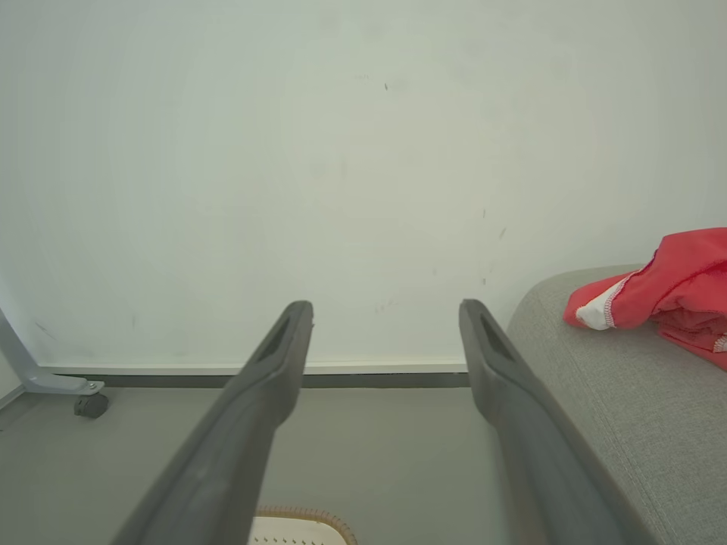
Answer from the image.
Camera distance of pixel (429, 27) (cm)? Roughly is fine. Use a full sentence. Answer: The distance from the camera to pixel (429, 27) is 53 cm.
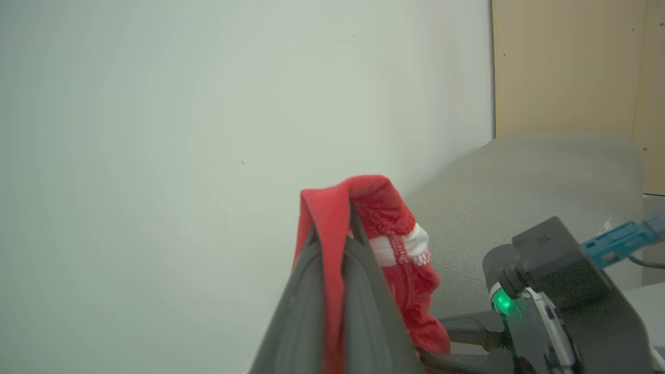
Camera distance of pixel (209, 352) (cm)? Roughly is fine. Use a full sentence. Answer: The distance from the camera to pixel (209, 352) is 61 cm.
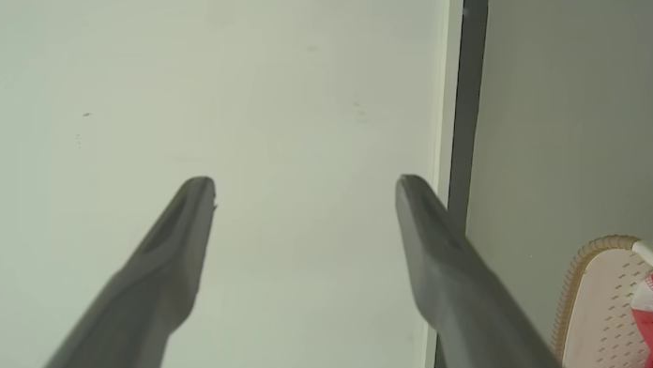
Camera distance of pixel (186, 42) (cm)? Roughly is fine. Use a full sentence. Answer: The distance from the camera to pixel (186, 42) is 60 cm.
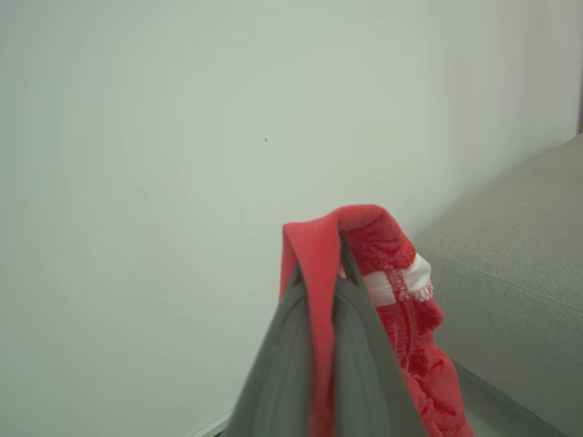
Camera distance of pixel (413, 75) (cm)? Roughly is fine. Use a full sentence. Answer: The distance from the camera to pixel (413, 75) is 67 cm.
